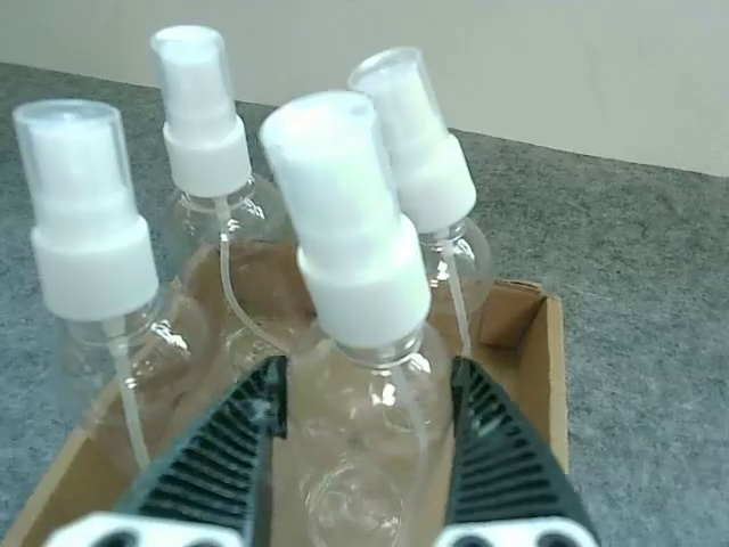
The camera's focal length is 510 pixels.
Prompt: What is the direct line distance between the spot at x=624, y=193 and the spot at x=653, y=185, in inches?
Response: about 0.8 inches

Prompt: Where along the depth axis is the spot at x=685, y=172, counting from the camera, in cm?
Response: about 32.2 centimetres

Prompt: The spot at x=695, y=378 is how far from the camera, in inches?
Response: about 8.8 inches

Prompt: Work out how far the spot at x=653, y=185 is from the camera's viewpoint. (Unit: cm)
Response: about 31.2 centimetres

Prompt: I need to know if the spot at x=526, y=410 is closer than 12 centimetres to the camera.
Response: no

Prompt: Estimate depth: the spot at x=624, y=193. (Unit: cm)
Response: about 30.7 centimetres

